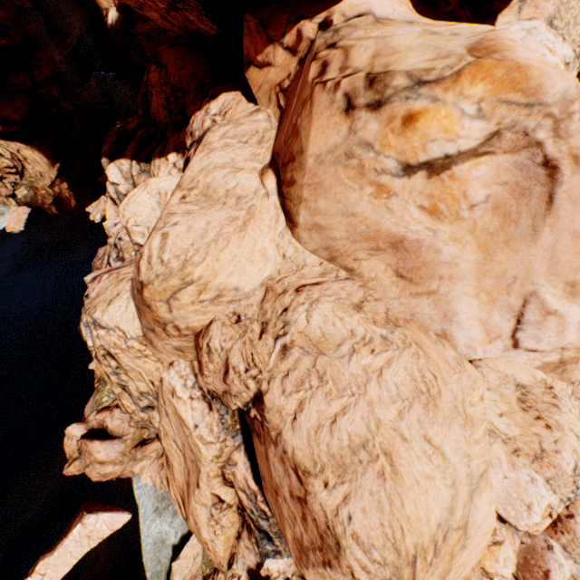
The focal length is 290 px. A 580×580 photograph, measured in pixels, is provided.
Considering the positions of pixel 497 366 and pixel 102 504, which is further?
pixel 102 504

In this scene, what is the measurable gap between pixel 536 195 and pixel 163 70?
731 inches

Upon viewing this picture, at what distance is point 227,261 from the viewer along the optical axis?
655cm

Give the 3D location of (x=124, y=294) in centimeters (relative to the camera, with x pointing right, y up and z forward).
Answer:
(-471, -12, 826)

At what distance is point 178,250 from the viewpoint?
6520mm

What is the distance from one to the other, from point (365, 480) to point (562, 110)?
5870 mm

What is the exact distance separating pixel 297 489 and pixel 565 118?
21.8 feet

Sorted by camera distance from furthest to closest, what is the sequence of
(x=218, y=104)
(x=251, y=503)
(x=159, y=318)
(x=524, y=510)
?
(x=218, y=104) → (x=251, y=503) → (x=159, y=318) → (x=524, y=510)

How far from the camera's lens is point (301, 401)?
4648mm

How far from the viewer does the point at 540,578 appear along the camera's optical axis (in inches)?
179

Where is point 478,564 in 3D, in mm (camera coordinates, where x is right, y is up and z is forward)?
(3192, -4631, 4898)

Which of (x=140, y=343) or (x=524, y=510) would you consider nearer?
(x=524, y=510)

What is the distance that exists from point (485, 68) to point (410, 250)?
2964mm

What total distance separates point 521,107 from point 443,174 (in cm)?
129

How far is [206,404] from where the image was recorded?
7.65 m

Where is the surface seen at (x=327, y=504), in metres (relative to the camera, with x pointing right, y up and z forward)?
(0.51, -2.90, 3.92)

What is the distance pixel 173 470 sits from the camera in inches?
396

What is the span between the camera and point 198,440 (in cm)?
752

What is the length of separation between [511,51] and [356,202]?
130 inches

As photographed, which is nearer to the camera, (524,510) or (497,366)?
(524,510)

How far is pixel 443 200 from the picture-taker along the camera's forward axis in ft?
16.4

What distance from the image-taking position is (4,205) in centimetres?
2616

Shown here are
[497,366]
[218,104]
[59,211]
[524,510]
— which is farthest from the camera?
[59,211]
